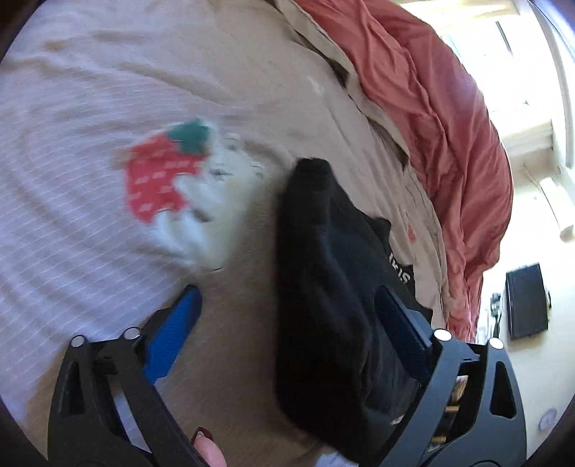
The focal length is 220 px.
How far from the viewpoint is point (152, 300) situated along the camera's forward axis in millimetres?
87

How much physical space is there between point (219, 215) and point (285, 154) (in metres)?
0.085

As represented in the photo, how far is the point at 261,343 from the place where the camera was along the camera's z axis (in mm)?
123

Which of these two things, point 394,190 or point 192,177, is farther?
point 394,190

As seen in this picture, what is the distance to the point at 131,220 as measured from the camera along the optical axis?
8.8 cm

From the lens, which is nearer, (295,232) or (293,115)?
(295,232)

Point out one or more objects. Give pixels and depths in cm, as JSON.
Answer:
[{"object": "beige sheet", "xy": [252, 90], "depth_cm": 15.9}]

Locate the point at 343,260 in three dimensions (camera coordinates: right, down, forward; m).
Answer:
(0.041, 0.023, 0.154)

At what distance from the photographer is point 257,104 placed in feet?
0.529

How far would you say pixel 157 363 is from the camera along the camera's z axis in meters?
0.061

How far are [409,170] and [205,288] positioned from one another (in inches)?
20.27

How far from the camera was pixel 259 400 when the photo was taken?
0.108 m

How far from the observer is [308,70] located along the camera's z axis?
0.242m

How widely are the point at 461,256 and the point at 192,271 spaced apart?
32.29 inches

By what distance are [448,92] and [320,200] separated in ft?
1.742

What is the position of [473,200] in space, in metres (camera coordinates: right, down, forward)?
(0.585, -0.088, 0.506)

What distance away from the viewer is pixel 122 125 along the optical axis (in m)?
0.087

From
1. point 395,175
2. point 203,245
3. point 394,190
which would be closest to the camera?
point 203,245
